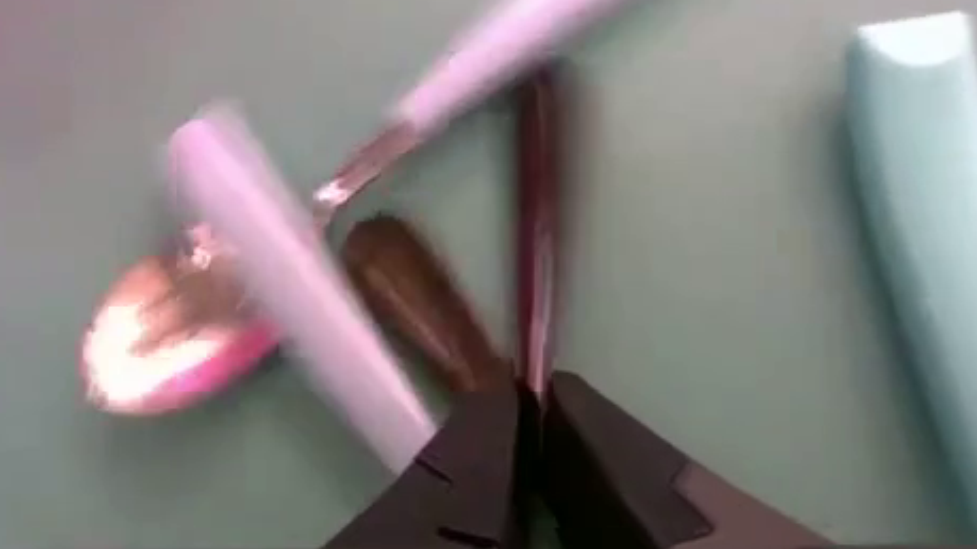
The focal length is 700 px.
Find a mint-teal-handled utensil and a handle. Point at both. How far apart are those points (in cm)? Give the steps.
Mint-teal-handled utensil: at (939, 203), depth ≈ 10.2 cm
Handle: at (394, 269), depth ≈ 11.9 cm
Difference in the image plane ≈ 8.3 cm
Depth difference = 11.9 − 10.2 = 1.7 cm
Distance = √(difference in the image plane² + depth difference²) = √(8.3² + 1.7²) = 8.5 cm
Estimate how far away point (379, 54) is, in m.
0.14
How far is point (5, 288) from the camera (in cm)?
13.6
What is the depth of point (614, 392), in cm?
11.4
